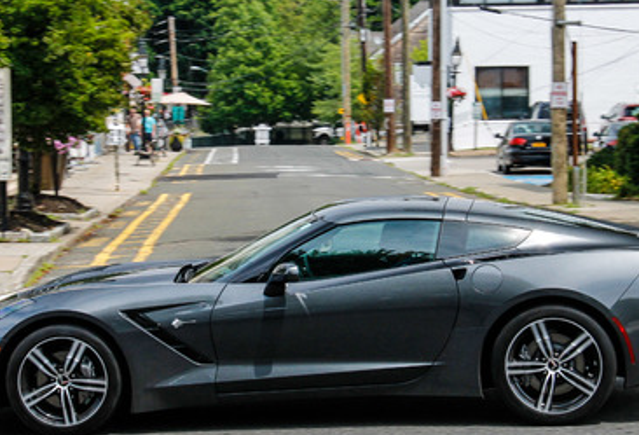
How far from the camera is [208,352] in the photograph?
273 inches

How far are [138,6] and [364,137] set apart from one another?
1684 inches

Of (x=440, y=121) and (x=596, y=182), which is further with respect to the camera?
(x=440, y=121)

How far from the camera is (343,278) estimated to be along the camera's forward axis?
7.04 meters

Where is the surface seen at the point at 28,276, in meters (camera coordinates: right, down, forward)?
(-3.40, 0.70, 14.48)

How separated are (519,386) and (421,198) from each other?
1.44 meters

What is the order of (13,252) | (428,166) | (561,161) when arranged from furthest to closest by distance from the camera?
(428,166), (561,161), (13,252)

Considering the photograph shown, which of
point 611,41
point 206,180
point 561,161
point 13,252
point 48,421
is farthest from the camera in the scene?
point 611,41

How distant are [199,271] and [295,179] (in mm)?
27515

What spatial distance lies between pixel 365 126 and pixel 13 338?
191 ft

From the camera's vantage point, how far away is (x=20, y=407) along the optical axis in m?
6.94

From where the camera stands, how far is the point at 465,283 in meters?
6.99

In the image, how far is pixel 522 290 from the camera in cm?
694

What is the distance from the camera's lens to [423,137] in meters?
63.6

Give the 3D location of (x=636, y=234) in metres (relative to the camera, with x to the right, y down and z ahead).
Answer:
(1.88, 0.10, 7.42)

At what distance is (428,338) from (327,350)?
0.57 m

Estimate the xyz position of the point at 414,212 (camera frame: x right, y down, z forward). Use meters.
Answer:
(0.55, -0.03, 7.25)

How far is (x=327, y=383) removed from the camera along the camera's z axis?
6.98 metres

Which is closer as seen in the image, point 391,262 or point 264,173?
point 391,262

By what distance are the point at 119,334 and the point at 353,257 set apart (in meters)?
1.39

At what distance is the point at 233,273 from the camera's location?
23.5 ft

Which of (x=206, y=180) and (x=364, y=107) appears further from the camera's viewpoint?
(x=364, y=107)

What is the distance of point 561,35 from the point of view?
2584 centimetres
